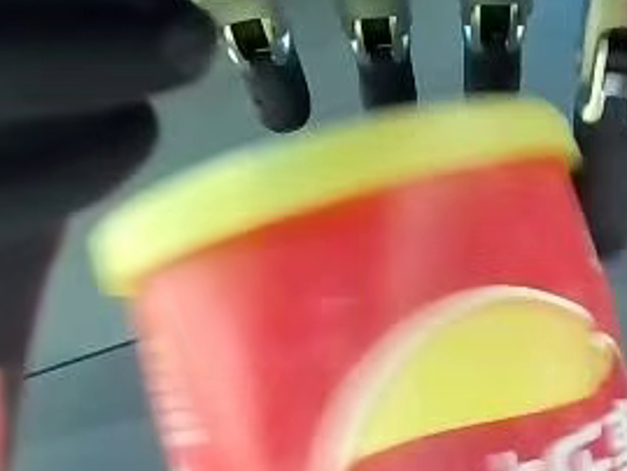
camera-to-spot at pixel (618, 427) distance (mm): 88
camera-to-spot at pixel (192, 222) distance (mm): 96
camera-to-spot at pixel (588, 66) distance (mm): 121
camera-to-spot at pixel (418, 465) distance (mm): 84
